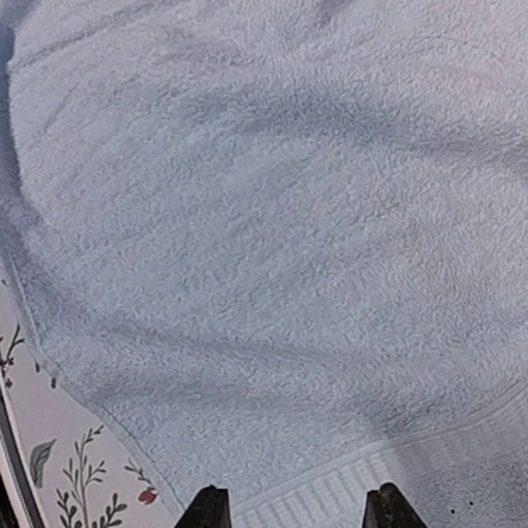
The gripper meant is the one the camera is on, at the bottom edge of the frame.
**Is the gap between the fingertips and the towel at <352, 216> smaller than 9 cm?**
no

